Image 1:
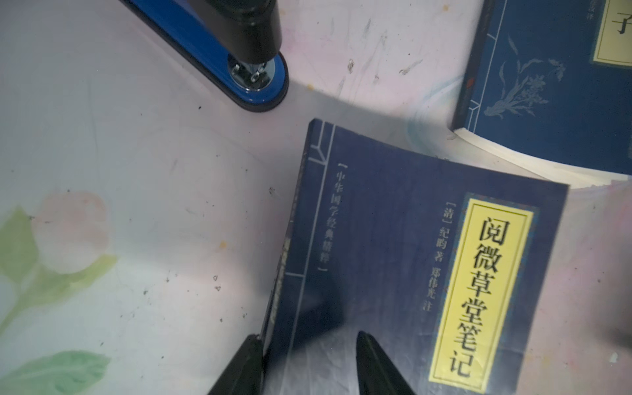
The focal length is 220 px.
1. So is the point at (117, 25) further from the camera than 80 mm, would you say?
Yes
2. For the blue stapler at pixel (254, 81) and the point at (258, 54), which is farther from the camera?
The farther one is the blue stapler at pixel (254, 81).
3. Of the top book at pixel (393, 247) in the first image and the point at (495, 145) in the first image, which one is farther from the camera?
I think the point at (495, 145) in the first image.
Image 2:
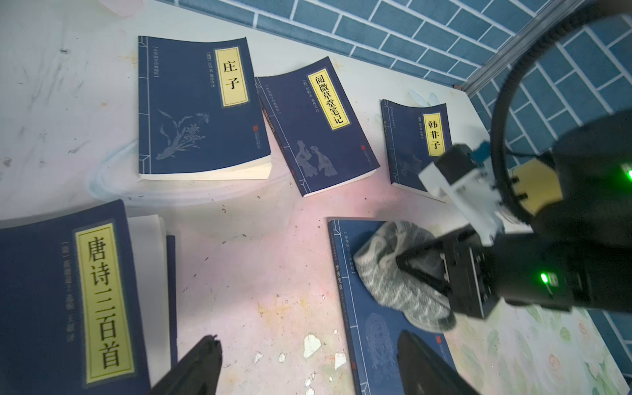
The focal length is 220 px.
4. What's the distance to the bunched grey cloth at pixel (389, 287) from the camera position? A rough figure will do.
255 mm or so.
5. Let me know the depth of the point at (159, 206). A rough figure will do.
Roughly 216 mm.
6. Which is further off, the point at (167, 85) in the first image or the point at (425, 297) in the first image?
The farther one is the point at (167, 85) in the first image.
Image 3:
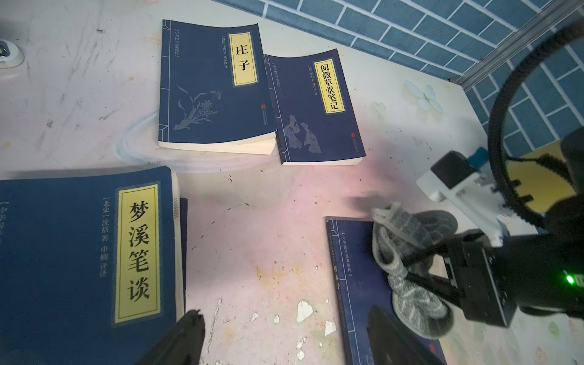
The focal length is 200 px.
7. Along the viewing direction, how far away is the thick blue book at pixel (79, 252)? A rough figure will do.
Approximately 145 mm.
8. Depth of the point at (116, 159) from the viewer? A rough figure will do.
That's 204 mm.
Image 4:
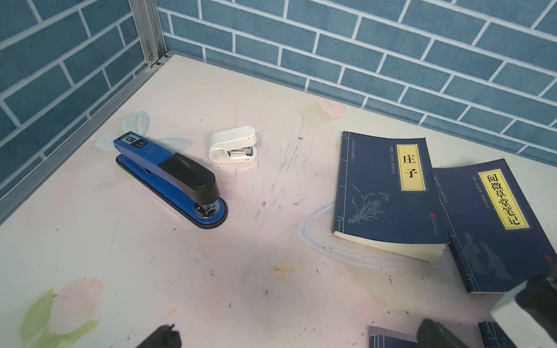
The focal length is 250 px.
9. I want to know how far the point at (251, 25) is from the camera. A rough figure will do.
About 468 mm.
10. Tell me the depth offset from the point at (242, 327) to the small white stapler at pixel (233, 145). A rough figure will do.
99 mm more distance.
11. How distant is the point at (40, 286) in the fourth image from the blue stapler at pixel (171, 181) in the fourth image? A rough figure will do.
Somewhere around 141 mm.
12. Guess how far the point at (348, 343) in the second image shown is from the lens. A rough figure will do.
The point at (348, 343) in the second image shown sits about 235 mm away.
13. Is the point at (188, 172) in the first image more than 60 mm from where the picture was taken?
Yes
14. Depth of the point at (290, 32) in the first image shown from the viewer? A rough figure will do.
149 mm or so.
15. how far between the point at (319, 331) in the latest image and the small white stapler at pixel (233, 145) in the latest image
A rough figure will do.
Around 226 mm, point to point.
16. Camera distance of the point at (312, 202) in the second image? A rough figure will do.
I'd estimate 286 mm.
